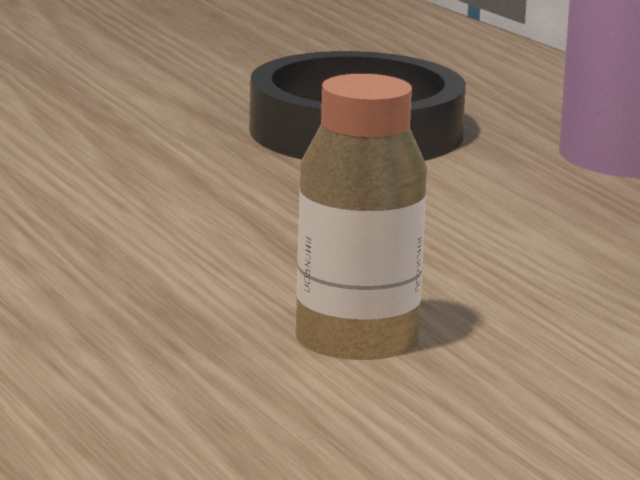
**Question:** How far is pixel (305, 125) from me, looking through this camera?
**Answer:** 101 centimetres

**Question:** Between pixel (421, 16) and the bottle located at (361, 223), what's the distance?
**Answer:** 46 centimetres

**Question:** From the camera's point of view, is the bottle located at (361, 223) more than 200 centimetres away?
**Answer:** no

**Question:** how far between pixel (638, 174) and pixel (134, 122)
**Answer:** 22 centimetres

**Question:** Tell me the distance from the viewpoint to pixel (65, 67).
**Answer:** 114 centimetres

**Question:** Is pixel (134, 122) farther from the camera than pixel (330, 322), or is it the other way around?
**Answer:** pixel (134, 122)

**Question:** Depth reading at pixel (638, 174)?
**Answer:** 101 centimetres

